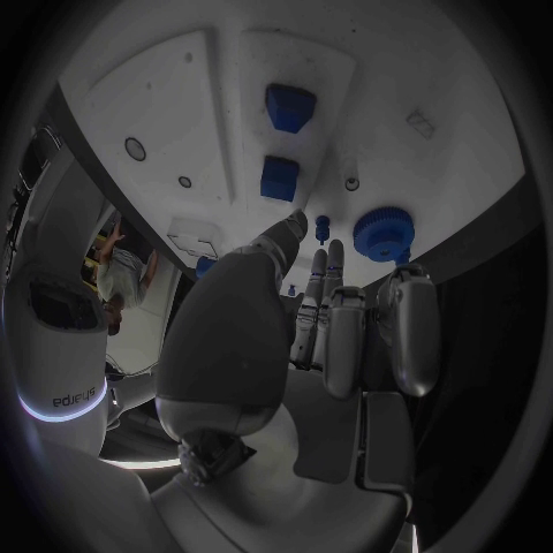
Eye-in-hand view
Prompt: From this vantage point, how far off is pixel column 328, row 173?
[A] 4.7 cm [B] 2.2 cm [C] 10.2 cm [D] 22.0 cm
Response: C

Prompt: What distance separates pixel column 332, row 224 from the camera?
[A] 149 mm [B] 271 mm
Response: A

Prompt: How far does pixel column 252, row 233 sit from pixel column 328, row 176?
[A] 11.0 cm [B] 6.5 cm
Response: A

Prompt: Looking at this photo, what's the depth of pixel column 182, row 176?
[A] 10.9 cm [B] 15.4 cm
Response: A

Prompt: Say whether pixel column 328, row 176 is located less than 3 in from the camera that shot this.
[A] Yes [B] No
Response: B

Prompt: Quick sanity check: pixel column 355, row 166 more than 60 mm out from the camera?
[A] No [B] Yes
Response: B

